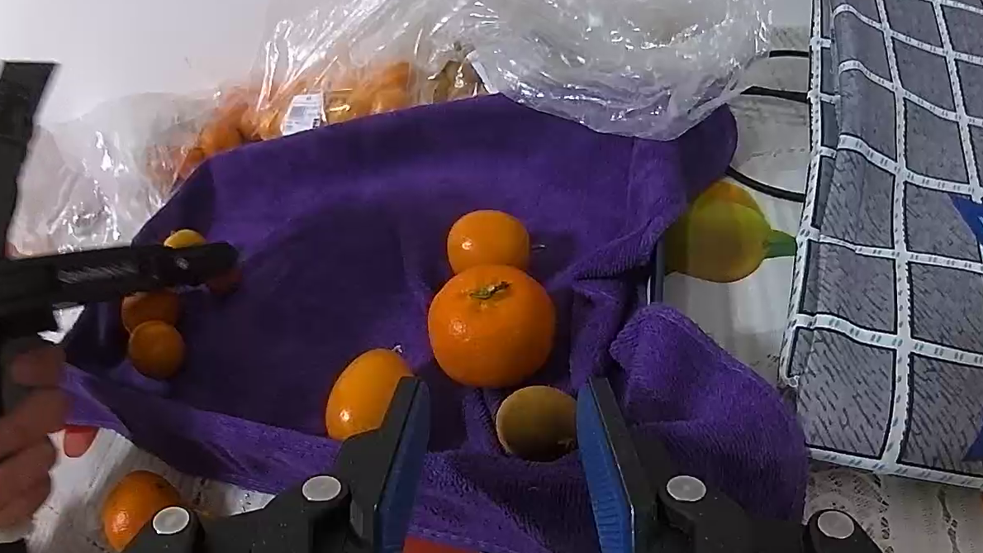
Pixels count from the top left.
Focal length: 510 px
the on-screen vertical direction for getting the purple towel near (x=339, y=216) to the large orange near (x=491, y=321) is down
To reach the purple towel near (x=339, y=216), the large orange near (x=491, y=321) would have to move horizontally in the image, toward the left.
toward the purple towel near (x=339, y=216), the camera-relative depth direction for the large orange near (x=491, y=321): farther
